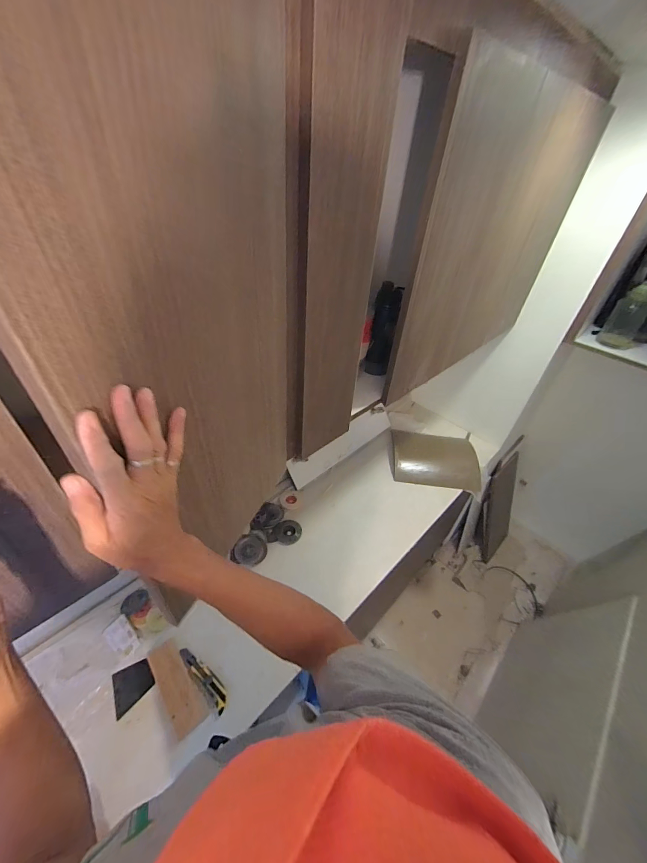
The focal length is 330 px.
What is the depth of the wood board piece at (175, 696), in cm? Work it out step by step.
Endpoints: (157, 646), (195, 729)
Actual size ≈ 24.6 cm
Size in pixels = √((195 - 157)² + (729 - 646)²) = 91 px
Depth = focal length × actual size / size in pixels = 330 × 24.6 / 91 = 89.2 cm
